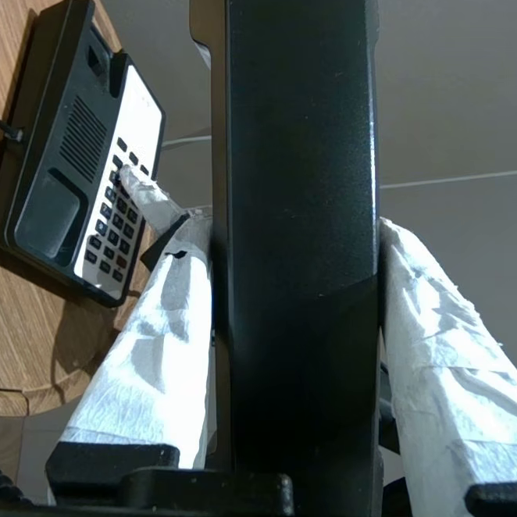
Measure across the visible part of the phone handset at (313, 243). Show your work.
Physical span ≈ 3.1 cm
Opposite edges: (213, 245), (376, 243)
Span in pixels = √((376 − 213)² + (245 − 243)²) = 163 px
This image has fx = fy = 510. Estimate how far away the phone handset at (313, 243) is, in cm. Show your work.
Depth = focal length × physical span / span in pixels = 510 × 3.1 / 163 = 9.7 cm
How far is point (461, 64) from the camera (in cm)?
76.7
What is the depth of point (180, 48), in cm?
72.1
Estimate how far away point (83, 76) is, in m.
0.383
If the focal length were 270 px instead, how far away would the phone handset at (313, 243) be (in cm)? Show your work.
Depth = focal length × physical span / span in pixels = 270 × 3.1 / 163 = 5.1 cm
